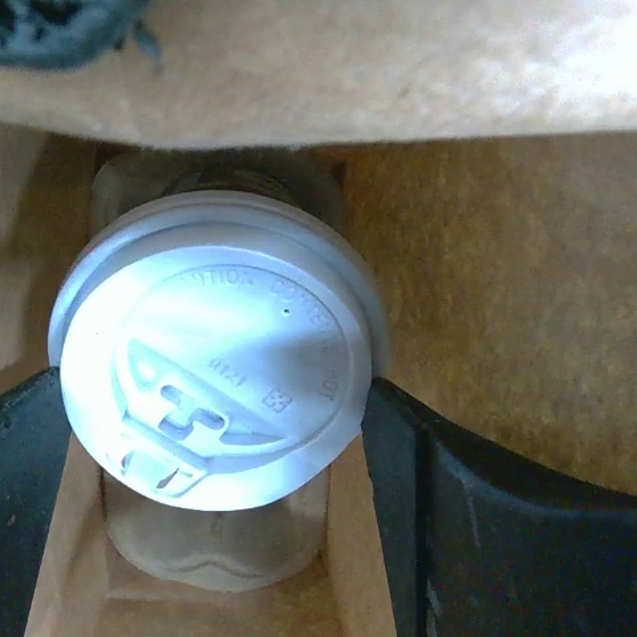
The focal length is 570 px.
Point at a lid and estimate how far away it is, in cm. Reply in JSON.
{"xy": [210, 335], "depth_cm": 13.0}
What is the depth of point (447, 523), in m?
0.09
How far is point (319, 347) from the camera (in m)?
0.13
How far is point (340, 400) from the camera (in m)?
0.13
